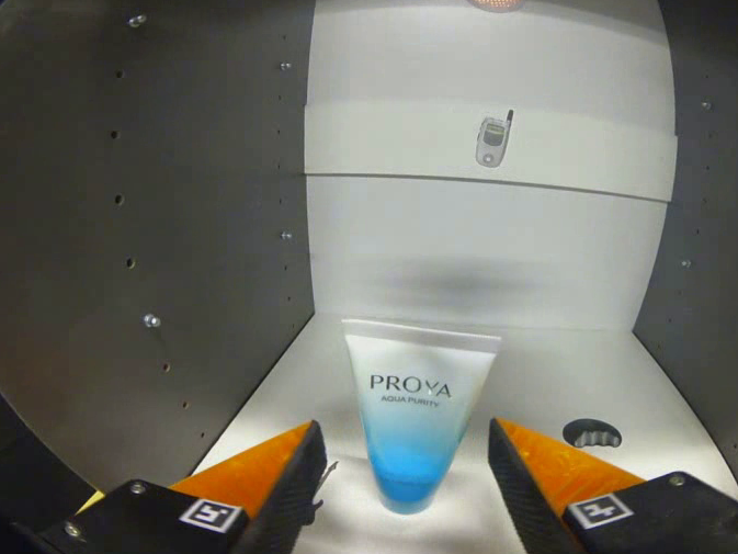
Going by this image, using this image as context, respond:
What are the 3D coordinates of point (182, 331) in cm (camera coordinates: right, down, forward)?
(-9.8, 3.2, 16.8)

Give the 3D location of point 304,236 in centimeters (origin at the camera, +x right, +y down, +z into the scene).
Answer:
(-6.0, -4.2, 32.3)

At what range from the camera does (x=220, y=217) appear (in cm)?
19.7

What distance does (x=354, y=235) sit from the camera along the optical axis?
0.321 metres

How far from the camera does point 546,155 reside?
25.3 centimetres

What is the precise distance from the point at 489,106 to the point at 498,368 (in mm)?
243

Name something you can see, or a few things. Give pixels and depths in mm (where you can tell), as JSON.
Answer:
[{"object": "white-to-blue cosmetic tube", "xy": [415, 418]}, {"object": "small flip phone", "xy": [492, 142], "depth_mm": 261}]

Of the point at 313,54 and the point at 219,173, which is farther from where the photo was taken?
the point at 313,54

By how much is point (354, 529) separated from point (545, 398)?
16.6 centimetres

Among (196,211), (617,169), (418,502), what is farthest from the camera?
(617,169)

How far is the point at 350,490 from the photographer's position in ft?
0.522

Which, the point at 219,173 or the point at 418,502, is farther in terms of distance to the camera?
the point at 219,173

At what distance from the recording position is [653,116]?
0.209 m

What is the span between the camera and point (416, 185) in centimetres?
29.1

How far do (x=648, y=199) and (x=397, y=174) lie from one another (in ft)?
0.747

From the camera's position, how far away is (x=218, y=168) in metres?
0.186

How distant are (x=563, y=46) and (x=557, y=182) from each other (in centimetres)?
14.6

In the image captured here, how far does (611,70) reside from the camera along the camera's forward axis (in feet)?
0.674
